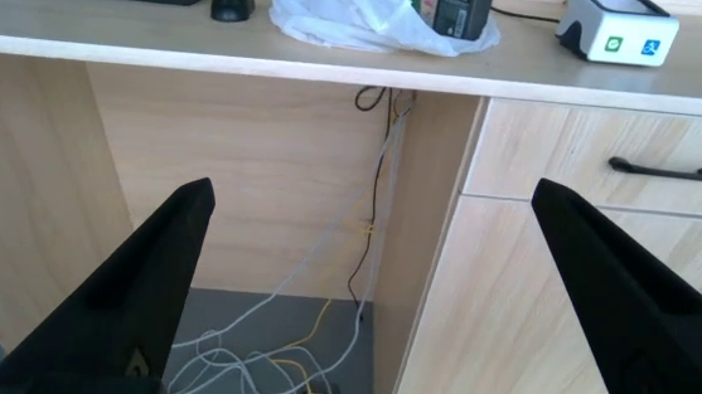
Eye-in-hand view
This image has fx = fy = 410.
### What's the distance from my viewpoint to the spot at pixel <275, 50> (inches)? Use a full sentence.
Seen from the camera, the spot at pixel <275, 50> lies at a depth of 17.6 inches.

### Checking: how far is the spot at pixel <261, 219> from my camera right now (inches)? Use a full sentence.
The range from the camera to the spot at pixel <261, 219> is 44.2 inches.

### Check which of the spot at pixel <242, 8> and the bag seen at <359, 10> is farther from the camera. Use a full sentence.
Of the spot at pixel <242, 8> and the bag seen at <359, 10>, the one farther from the camera is the spot at pixel <242, 8>.

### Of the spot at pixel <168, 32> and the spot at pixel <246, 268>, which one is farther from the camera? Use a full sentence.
Comparing the spot at pixel <246, 268> with the spot at pixel <168, 32>, the object at greater depth is the spot at pixel <246, 268>.

